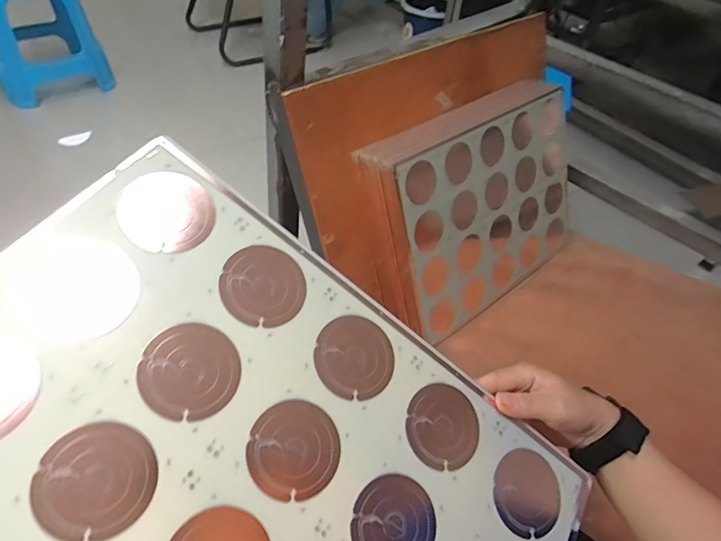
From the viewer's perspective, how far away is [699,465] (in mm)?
636

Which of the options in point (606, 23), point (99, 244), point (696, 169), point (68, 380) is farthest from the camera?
point (606, 23)

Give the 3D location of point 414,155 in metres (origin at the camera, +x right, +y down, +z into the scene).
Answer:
(0.078, -0.166, 0.700)

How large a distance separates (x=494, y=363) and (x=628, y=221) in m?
0.494

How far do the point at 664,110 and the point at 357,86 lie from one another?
1.937 feet

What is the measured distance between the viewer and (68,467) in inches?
11.02

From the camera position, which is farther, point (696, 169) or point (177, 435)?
point (696, 169)

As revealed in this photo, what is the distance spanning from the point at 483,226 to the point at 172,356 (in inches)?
24.93

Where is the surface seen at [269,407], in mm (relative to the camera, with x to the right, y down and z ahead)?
(-63, 95, 334)

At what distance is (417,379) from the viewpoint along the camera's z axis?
1.256ft

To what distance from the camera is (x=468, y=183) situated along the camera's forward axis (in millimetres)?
783

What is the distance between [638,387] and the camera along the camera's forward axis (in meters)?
0.716

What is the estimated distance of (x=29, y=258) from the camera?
1.027 feet

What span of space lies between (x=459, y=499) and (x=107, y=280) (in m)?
0.296

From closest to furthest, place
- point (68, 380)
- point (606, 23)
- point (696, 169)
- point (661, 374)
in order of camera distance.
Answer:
point (68, 380), point (661, 374), point (696, 169), point (606, 23)

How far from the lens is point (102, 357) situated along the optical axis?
1.009 ft

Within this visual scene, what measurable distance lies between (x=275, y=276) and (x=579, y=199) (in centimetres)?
90.0

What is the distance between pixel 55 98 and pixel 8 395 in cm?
182.4

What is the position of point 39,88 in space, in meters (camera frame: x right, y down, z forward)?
(-1.113, -0.632, 1.677)

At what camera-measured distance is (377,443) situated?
0.353 metres

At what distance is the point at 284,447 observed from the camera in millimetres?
328

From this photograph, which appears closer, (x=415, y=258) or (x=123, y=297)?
(x=123, y=297)
